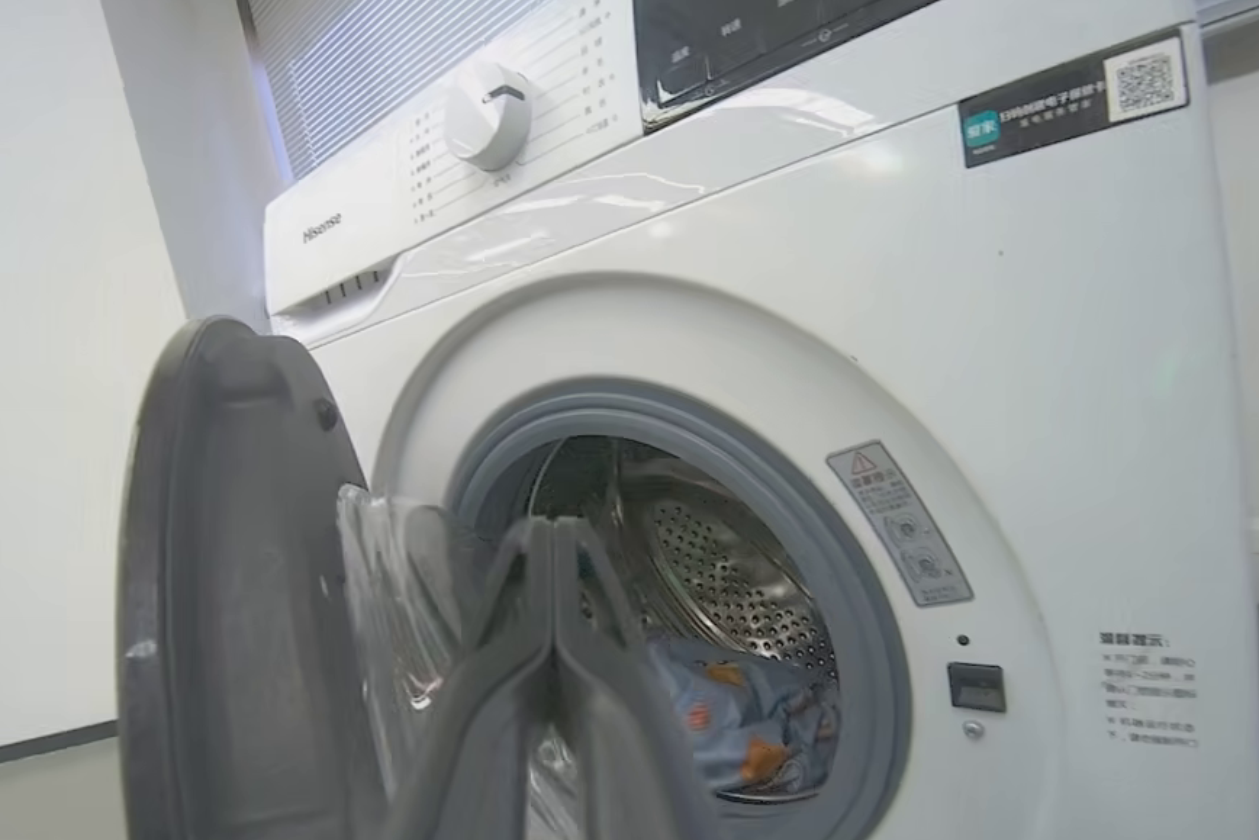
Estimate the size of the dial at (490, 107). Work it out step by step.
Physical size ≈ 5.5 cm
Edge pixels: (465, 160), (509, 70)
Apparent size = √((509 − 465)² + (160 − 70)²) = 100 px
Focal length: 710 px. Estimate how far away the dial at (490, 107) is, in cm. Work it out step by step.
Depth = focal length × physical size / apparent size = 710 × 5.5 / 100 = 39.0 cm
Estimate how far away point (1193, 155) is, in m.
0.210
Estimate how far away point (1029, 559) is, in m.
0.273
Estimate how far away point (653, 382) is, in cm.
38.0
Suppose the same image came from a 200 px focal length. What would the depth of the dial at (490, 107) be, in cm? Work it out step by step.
Depth = focal length × physical size / apparent size = 200 × 5.5 / 100 = 11.0 cm
